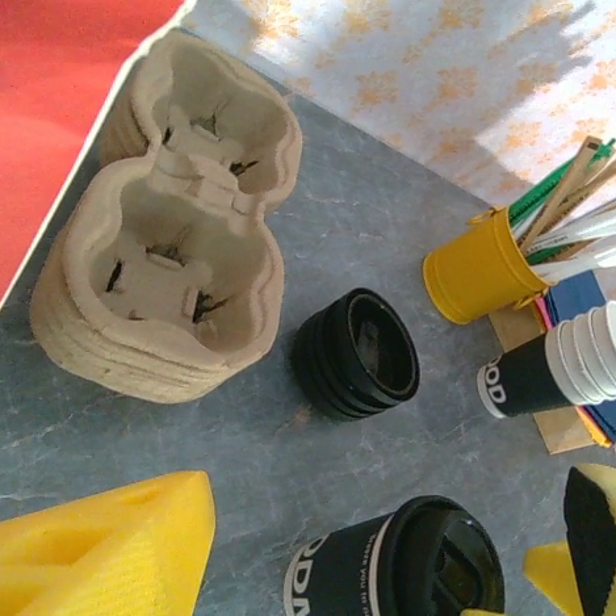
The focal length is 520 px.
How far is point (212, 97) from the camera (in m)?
0.338
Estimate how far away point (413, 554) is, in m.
0.256
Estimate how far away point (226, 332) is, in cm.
27.6
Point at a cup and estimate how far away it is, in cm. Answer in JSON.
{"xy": [422, 560], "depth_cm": 25.2}
